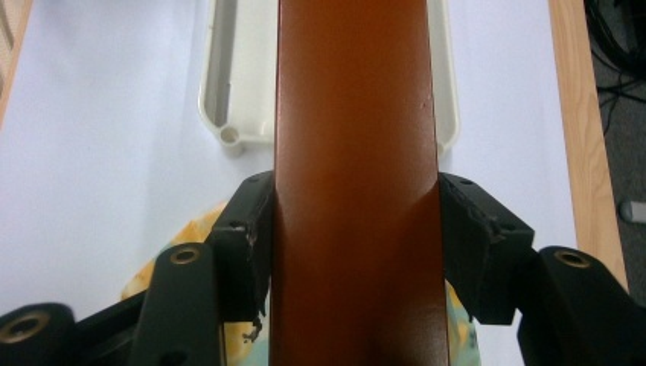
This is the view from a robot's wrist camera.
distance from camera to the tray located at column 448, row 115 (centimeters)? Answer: 28 cm
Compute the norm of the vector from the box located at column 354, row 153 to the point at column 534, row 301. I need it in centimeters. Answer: 5 cm
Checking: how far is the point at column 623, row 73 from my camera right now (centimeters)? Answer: 128 cm
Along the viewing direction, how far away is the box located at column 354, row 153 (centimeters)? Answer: 9 cm
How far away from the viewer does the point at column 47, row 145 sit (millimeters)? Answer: 244 mm
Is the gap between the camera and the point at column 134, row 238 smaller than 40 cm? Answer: yes
